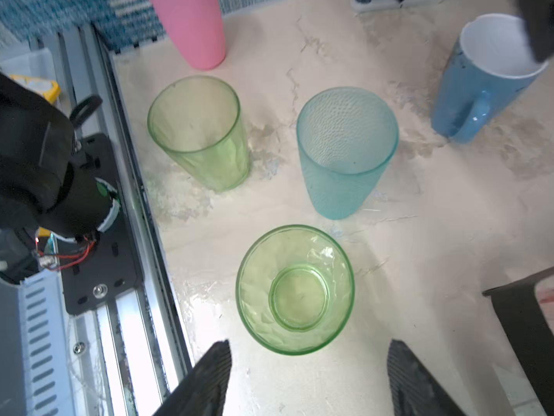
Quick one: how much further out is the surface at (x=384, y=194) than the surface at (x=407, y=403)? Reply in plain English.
The gap is 22.2cm.
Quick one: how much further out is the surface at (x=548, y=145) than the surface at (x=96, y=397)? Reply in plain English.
The gap is 3.9cm.
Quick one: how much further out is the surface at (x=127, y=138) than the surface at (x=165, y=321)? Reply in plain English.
The gap is 9.2cm.
